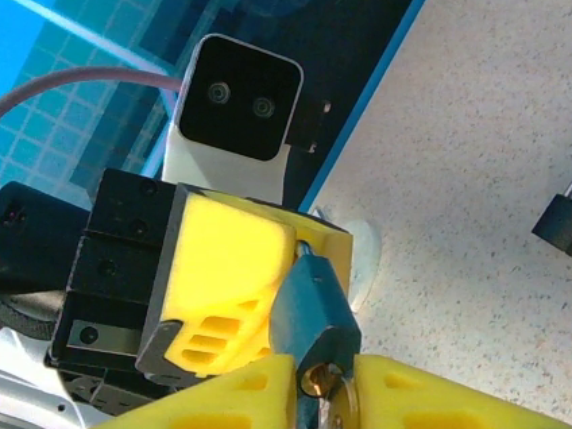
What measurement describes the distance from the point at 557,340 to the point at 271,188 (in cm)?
17.4

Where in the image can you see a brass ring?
(335, 422)

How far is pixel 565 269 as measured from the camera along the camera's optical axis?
0.935 feet

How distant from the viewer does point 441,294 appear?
0.376 m

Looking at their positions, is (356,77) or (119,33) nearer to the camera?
(119,33)

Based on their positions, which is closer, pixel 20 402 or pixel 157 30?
pixel 20 402

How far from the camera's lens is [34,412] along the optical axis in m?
0.410

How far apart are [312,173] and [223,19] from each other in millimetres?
251

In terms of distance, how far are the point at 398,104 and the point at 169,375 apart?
19.62 inches

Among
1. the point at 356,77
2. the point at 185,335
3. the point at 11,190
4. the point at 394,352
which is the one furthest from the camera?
the point at 356,77

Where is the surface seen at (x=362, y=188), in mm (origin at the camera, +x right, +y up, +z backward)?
(85, 30, -587)

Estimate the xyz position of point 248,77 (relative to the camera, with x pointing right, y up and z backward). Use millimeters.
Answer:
(-14, 53, -202)

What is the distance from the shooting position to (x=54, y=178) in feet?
2.349

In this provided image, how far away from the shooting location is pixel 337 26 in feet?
2.425

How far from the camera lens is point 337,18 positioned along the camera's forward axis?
0.736 metres

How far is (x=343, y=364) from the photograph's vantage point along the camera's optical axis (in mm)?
95

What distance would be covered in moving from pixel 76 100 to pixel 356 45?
0.393 m

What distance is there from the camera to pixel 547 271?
11.68 inches
